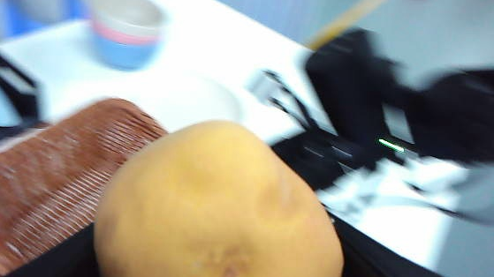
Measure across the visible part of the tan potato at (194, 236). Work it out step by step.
Physical size ≈ 5.8 cm
Opposite edges: (95, 236), (337, 236)
Size in the image = 337 - 95 = 242 px
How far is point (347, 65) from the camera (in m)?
0.294
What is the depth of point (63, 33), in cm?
81.6
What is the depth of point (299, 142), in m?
0.348
